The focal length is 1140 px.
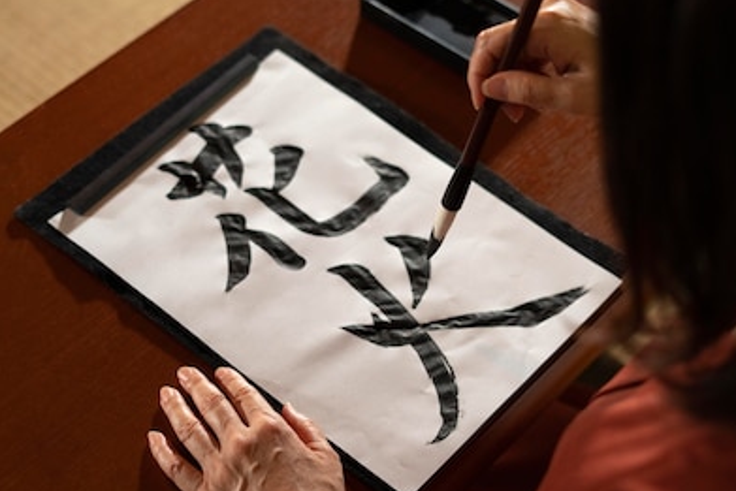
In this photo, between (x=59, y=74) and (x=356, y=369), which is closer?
(x=356, y=369)

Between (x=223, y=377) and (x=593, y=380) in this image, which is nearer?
(x=223, y=377)

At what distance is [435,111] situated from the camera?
0.97 metres

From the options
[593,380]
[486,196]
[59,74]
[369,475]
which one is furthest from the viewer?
[59,74]

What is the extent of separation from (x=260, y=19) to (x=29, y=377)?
0.38m

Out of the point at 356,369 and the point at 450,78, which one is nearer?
the point at 356,369

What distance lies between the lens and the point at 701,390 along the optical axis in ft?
1.86

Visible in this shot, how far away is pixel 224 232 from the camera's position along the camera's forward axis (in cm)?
89

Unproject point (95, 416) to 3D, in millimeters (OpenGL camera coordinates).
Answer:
(-189, -119, -794)

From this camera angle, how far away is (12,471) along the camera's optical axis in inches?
30.2

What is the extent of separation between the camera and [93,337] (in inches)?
32.6

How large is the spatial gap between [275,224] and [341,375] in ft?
0.46

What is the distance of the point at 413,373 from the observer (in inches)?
32.6

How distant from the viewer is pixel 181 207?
2.95ft

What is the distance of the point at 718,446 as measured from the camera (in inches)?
23.4

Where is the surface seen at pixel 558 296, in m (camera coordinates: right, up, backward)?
(0.15, -0.04, -0.88)

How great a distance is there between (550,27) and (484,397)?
11.6 inches

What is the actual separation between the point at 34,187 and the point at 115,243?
0.08 metres

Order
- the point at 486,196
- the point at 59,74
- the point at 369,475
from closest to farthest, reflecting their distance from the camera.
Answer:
1. the point at 369,475
2. the point at 486,196
3. the point at 59,74

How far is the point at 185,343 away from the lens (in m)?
0.83

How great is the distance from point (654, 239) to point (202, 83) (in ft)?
1.72

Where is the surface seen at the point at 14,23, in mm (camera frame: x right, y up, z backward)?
(-525, 330, -1697)

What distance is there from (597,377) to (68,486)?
766mm
